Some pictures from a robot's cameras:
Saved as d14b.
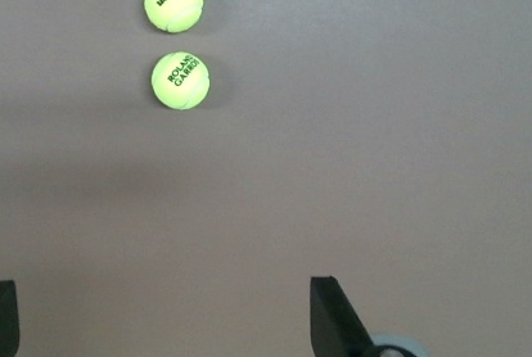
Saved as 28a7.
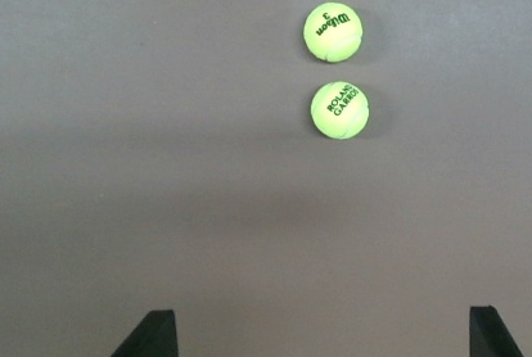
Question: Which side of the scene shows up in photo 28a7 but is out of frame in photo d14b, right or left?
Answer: left

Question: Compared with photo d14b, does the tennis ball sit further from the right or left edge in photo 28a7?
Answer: left

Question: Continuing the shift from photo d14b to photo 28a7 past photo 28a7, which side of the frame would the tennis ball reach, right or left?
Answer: right

